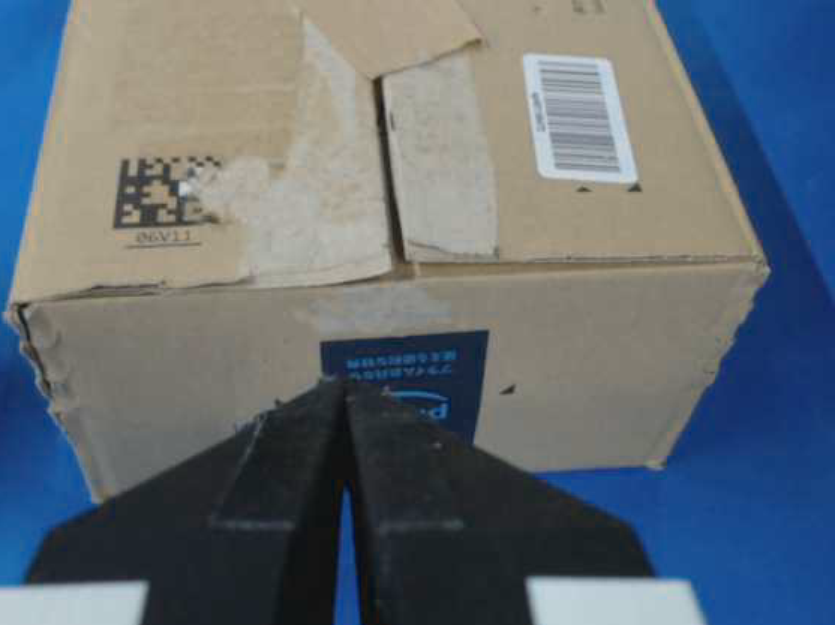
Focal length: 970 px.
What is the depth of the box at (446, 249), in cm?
26.8
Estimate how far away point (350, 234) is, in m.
0.268
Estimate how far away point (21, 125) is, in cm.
46.3
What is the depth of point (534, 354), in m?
0.288
